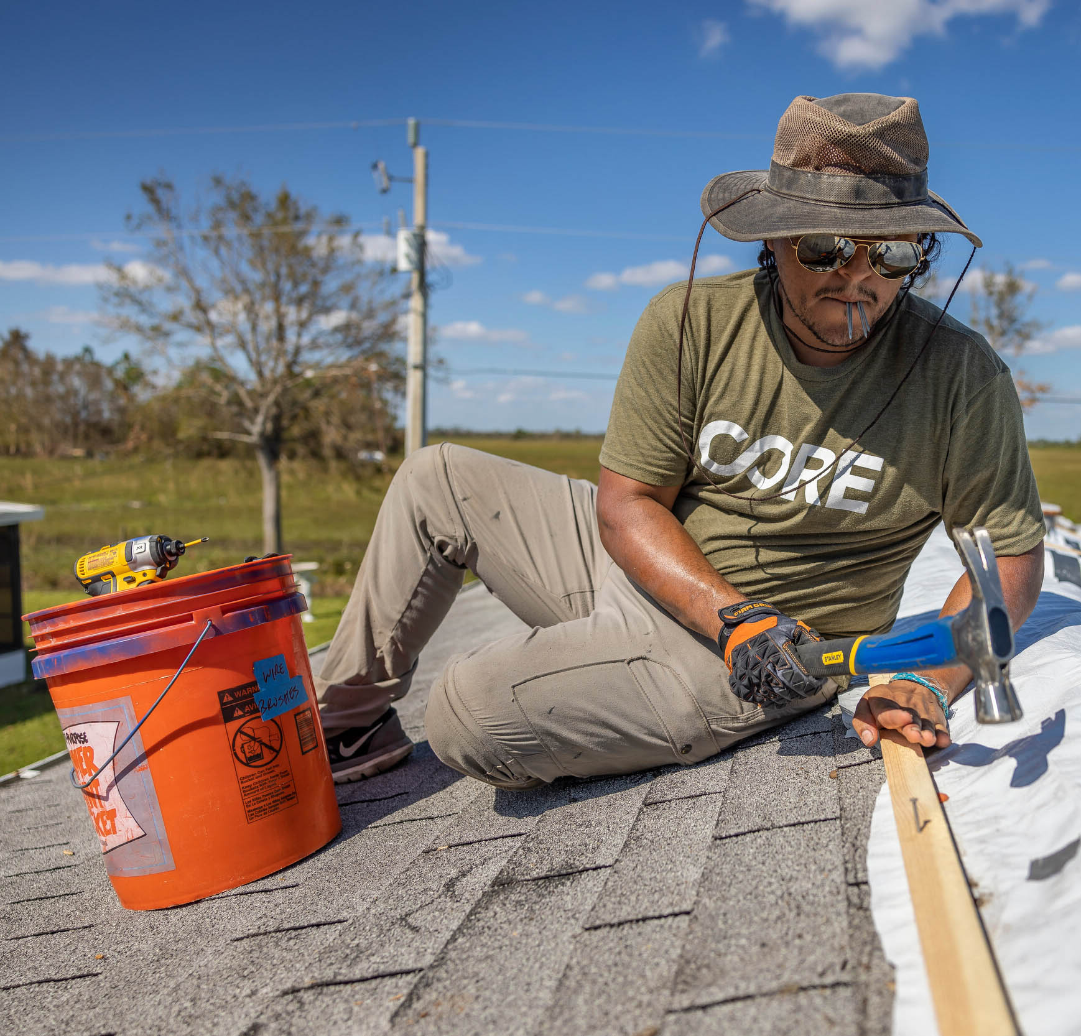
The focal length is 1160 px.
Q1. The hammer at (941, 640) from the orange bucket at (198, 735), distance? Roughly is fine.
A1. 0.8 meters

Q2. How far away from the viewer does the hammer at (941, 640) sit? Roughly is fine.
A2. 1.1 meters

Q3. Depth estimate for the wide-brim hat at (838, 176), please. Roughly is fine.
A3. 1.3 meters

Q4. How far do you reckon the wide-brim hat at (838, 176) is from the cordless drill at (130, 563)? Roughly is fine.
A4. 1.0 meters

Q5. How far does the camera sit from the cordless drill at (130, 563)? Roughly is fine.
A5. 1.4 meters

